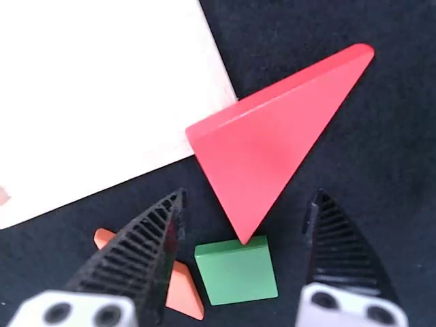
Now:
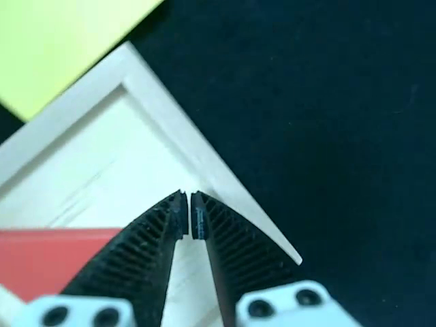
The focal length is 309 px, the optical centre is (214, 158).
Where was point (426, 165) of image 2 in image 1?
out of view
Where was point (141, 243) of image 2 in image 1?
on the gripper
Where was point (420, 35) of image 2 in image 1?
out of view
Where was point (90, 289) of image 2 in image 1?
on the gripper
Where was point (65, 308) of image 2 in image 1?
on the gripper
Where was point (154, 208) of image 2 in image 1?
on the gripper
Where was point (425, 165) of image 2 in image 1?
out of view
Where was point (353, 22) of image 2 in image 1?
out of view
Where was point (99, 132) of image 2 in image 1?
out of view
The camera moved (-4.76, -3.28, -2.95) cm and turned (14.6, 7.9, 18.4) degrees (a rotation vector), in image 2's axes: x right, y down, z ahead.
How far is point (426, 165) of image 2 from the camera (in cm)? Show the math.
In image 1: out of view, so can't triangulate
Depth by eye ≈ 16.9 cm
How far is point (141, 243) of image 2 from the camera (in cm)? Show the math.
In image 1: it moves with the camera, so can't triangulate
Depth by eye ≈ 9.7 cm
